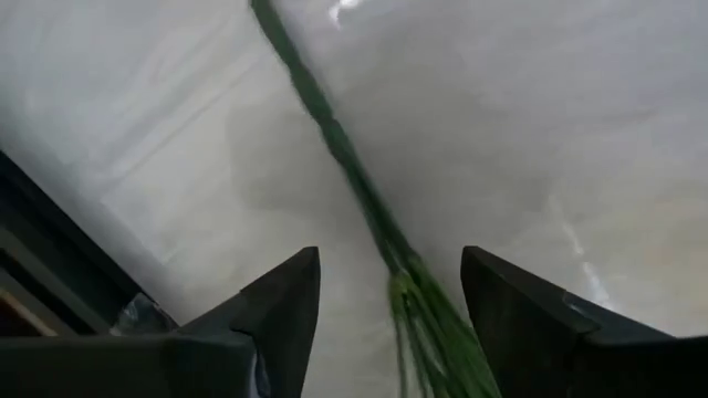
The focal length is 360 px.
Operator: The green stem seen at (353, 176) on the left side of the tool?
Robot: yep
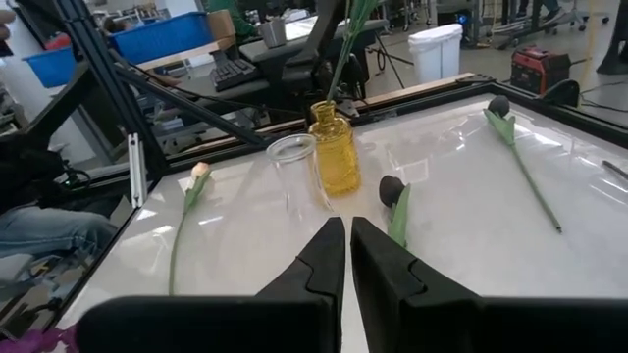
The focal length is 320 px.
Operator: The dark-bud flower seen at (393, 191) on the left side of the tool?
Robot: nope
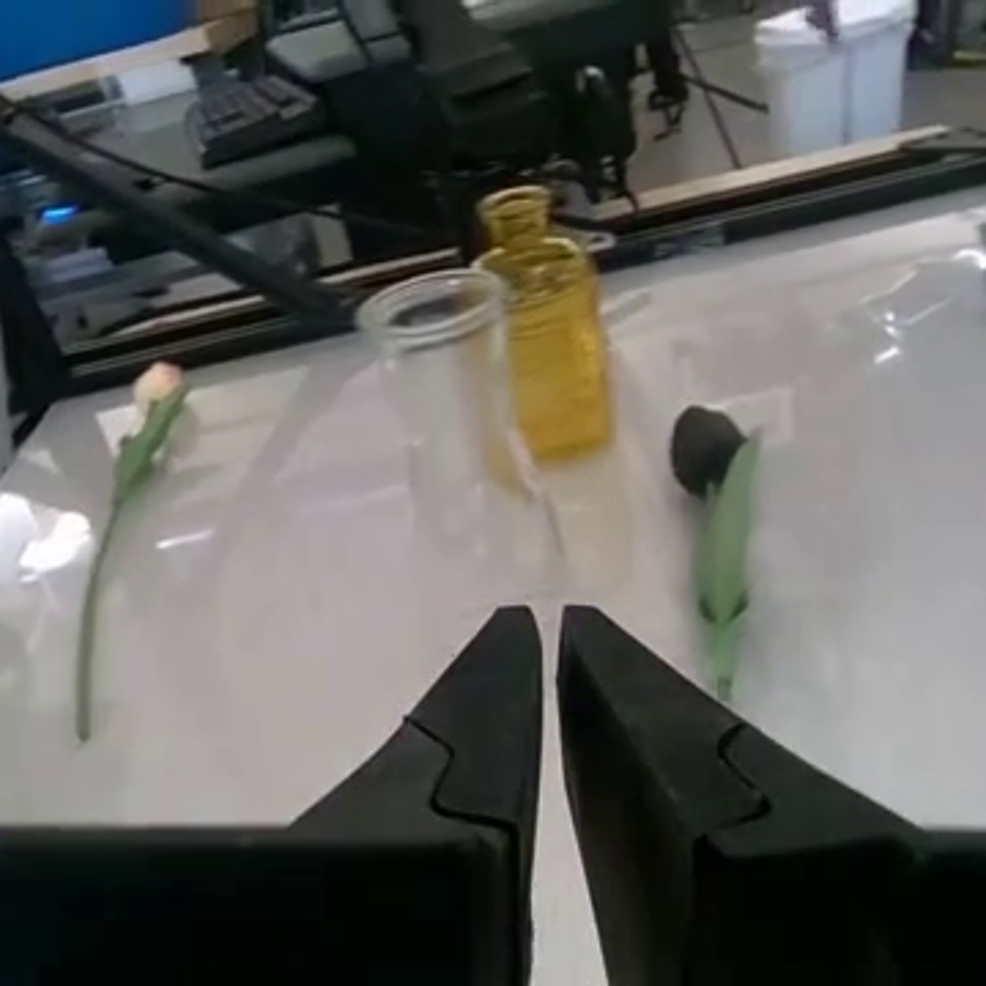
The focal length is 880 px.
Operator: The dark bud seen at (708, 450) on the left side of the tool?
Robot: nope
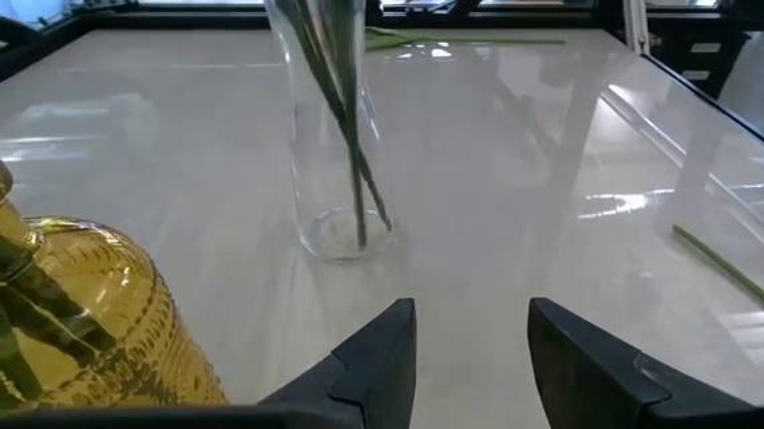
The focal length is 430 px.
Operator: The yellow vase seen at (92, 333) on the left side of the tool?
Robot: yep
